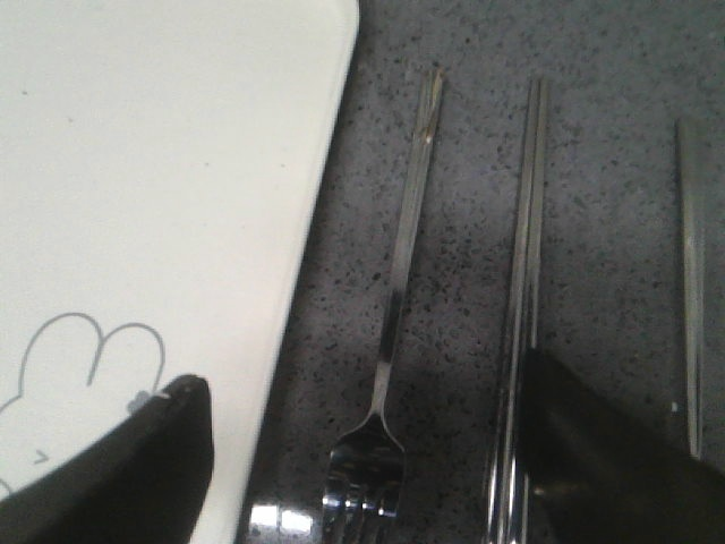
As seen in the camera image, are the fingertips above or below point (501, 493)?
above
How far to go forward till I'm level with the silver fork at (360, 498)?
around 4.4 centimetres
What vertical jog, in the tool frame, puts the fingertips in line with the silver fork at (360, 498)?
down by 6.4 centimetres
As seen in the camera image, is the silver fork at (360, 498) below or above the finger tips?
below
